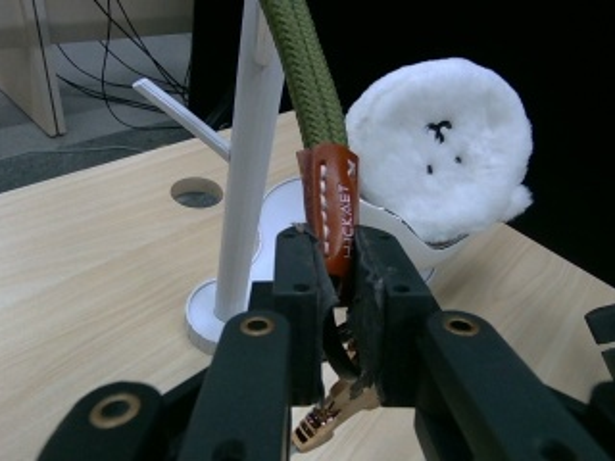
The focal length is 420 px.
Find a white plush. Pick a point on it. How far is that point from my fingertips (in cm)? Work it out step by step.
Where the fingertips would meet: at (335, 258), depth ≈ 11.4 cm
White plush: at (442, 171), depth ≈ 30.2 cm
Ahead = object depth - fingertip depth = 30.2 - 11.4 = 18.8 cm
Right of the fingertips ≈ 9.4 cm
Down from the fingertips ≈ -5.0 cm
Straight-line distance = √(ahead² + right² + down²) = √(18.8² + 9.4² + (-5.0)²) = 21.6 cm
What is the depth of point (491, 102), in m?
0.302
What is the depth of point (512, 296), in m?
0.374
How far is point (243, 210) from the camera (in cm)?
21.9
